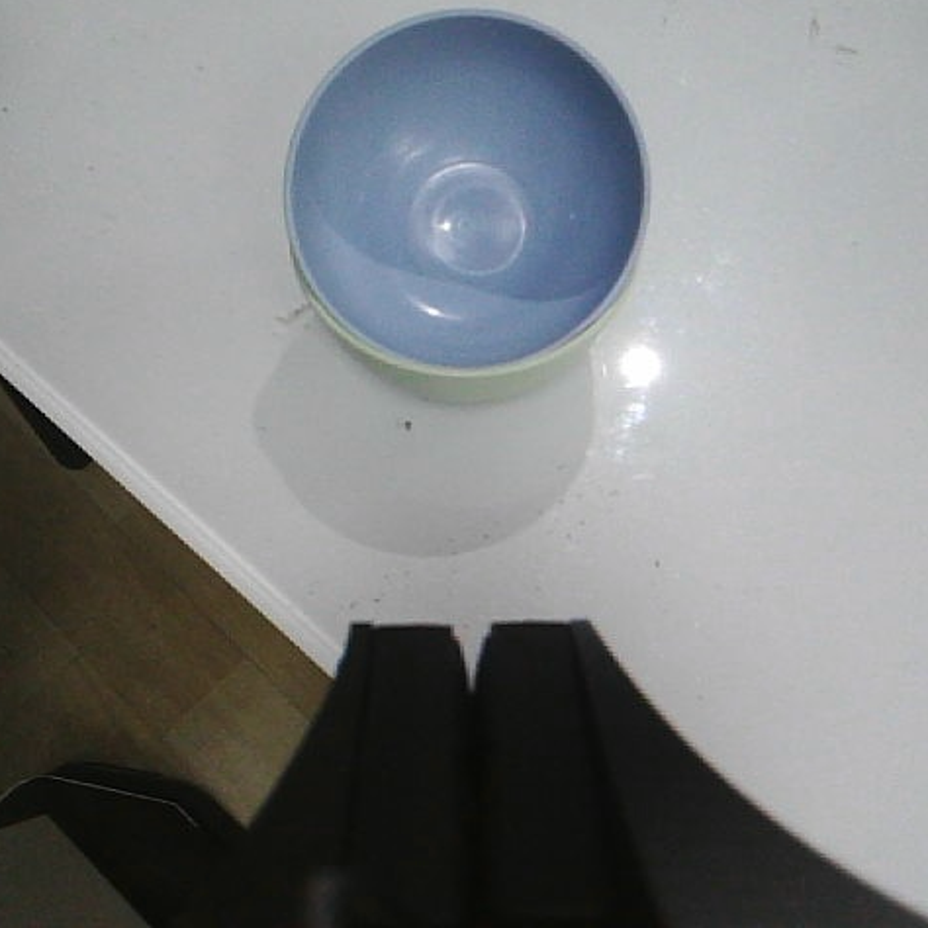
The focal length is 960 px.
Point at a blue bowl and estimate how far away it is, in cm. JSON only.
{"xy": [466, 169], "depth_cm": 40.6}
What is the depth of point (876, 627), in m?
0.353
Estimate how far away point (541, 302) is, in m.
0.392
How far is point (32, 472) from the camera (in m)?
1.179
